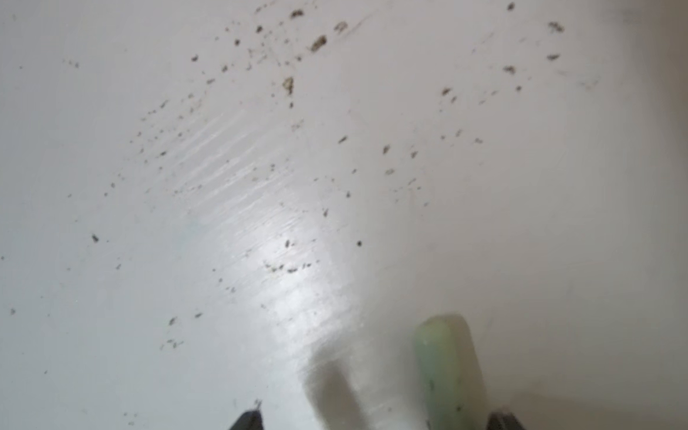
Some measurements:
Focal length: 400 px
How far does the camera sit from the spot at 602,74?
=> 0.088 m
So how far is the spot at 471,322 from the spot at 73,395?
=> 0.132 m
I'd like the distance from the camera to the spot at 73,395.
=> 0.140 m
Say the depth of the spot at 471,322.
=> 0.100 m
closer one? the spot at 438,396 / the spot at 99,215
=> the spot at 438,396
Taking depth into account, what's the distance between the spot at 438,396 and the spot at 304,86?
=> 0.085 m
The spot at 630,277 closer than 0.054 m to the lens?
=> nope
